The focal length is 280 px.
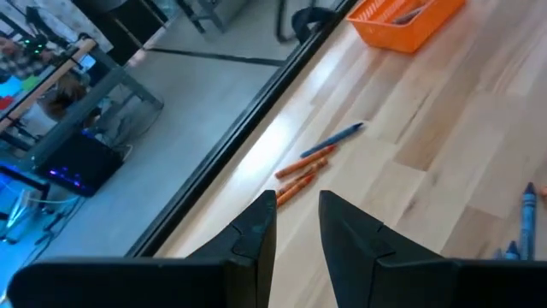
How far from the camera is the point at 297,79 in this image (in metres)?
0.50

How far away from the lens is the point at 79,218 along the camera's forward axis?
8.238 ft

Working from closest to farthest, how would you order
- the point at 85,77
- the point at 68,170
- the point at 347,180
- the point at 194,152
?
the point at 347,180 < the point at 194,152 < the point at 68,170 < the point at 85,77

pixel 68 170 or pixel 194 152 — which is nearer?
pixel 194 152

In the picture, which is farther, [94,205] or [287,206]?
[94,205]

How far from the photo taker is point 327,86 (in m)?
0.44

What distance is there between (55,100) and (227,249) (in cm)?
364.1

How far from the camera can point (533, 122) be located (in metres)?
0.26

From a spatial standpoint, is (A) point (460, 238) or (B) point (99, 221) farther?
(B) point (99, 221)

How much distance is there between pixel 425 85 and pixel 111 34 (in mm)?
5267

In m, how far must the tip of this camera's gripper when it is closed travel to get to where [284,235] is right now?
0.23

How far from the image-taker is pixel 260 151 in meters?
0.44

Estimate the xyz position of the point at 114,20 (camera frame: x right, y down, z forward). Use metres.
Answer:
(-2.540, -2.156, 4.341)

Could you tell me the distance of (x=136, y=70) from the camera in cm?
430.5

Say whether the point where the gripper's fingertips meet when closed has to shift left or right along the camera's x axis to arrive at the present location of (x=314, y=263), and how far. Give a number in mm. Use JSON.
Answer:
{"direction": "right", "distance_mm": 32}

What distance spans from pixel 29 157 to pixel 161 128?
110.3cm

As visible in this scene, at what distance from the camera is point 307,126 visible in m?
0.41

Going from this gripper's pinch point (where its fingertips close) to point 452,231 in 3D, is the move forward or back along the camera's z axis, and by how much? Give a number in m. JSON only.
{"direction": "forward", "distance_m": 0.136}

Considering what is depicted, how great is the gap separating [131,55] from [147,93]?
218.2 cm

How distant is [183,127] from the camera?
2543 mm

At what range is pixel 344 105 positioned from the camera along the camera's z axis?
0.40 meters

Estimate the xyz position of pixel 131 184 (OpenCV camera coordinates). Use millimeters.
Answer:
(-1264, 246, 2416)

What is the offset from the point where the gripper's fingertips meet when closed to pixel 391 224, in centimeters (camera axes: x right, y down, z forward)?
(10.6, 4.9, 16.6)

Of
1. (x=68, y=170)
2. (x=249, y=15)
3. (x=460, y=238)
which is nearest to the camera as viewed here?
(x=460, y=238)

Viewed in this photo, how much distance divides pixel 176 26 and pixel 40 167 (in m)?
3.22

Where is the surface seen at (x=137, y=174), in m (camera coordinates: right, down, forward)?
(-1.235, 0.167, 2.466)

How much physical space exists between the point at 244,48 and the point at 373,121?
275.8cm
